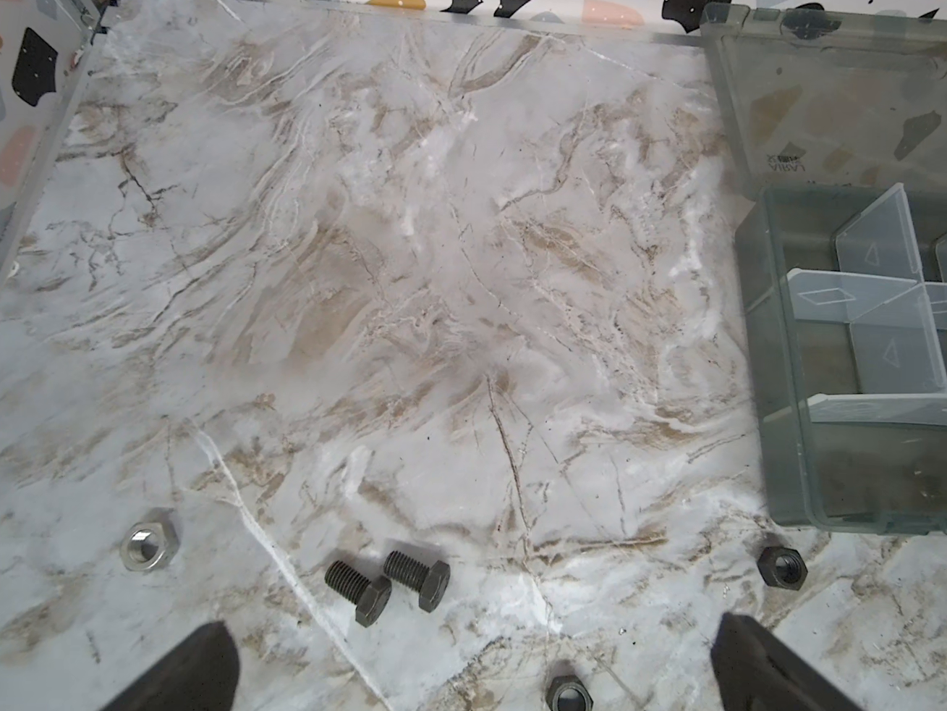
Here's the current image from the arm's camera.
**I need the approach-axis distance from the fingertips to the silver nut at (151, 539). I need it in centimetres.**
14.8 centimetres

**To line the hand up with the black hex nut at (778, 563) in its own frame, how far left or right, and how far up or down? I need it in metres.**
0.177 metres right, 0.130 metres down

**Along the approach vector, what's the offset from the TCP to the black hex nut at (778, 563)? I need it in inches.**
5.6 inches

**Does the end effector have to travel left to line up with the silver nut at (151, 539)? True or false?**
true

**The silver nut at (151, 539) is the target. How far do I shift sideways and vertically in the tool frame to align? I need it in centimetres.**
18.3 centimetres left, 11.4 centimetres down

